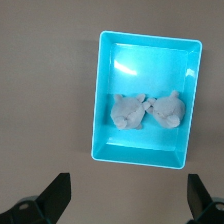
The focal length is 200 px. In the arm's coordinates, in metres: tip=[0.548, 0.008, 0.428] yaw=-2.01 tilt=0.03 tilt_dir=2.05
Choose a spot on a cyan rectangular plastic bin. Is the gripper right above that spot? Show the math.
Cyan rectangular plastic bin: at (104, 87)
Spot straight below the gripper: (140, 117)
Error right in the image ≈ -0.097 m
Error up in the image ≈ 0.082 m
Image right, in the arm's axes = (cos(yaw), sin(yaw)) = (cos(-2.01), sin(-2.01)) = (-0.425, -0.905)
Image up, in the arm's axes = (-sin(yaw), cos(yaw)) = (0.905, -0.425)
Move = error right * image right + error up * image up = -0.097 * (-0.425, -0.905) + 0.082 * (0.905, -0.425) = (0.115, 0.053) m
Goal = tip + move = (0.548, 0.008) + (0.115, 0.053) = (0.663, 0.061) m
Length of the move = sqrt(0.115^2 + 0.053^2) = 0.127 m
Lined up (within 0.02 m)? 0.127 >= 0.02, so no
